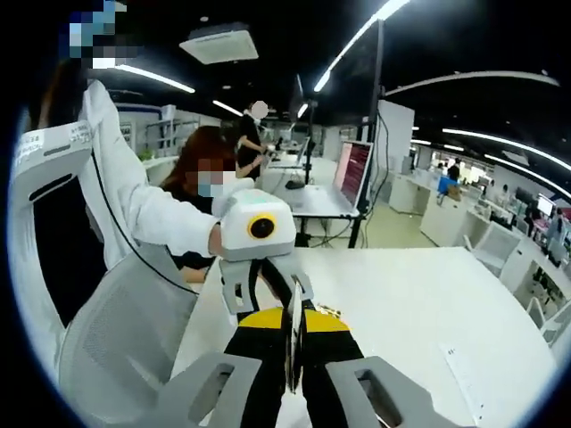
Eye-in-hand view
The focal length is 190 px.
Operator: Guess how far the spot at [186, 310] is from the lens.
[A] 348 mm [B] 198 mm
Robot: A
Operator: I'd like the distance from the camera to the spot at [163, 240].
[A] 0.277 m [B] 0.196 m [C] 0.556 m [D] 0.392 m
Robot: A
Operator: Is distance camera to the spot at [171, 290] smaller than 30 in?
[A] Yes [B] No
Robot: A
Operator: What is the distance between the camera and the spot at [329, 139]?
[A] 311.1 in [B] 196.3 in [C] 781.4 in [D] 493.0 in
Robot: B
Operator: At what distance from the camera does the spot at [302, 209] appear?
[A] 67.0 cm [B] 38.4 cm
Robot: A
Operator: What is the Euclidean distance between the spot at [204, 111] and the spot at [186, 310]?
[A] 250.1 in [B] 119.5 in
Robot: A
